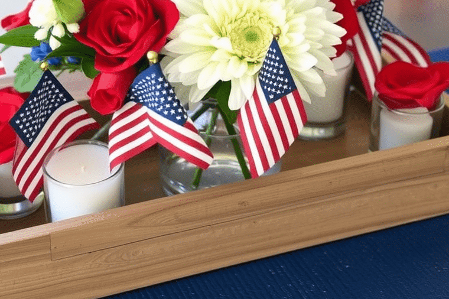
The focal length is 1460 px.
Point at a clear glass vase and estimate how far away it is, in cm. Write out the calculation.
Location: (220, 149)
Endpoints: (165, 191), (238, 129)
Size in pixels = √((238 - 165)² + (191 - 129)²) = 96 px
Physical size ≈ 9.9 cm
Distance = focal length × physical size / size in pixels = 1460 × 9.9 / 96 = 150.6 cm
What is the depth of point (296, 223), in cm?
146.9
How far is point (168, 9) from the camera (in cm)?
138.7
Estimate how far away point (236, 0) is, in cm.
139.5
